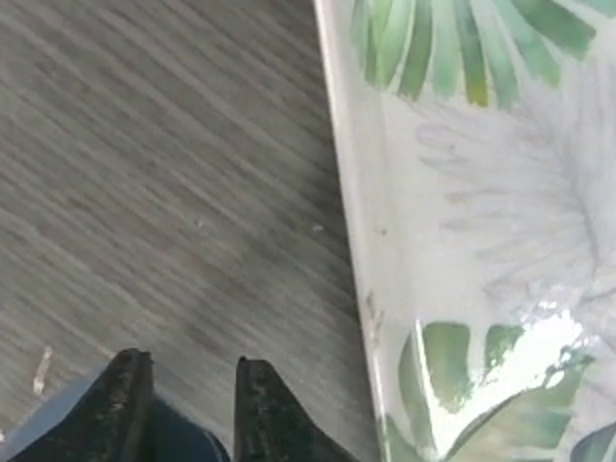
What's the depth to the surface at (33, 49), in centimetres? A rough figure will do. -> 16 cm.
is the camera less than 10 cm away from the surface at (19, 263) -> No.
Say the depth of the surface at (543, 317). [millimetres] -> 175 mm.
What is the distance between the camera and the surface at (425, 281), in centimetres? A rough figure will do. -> 17 cm.
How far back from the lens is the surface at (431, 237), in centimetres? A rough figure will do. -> 17 cm.
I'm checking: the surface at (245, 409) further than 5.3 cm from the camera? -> Yes.
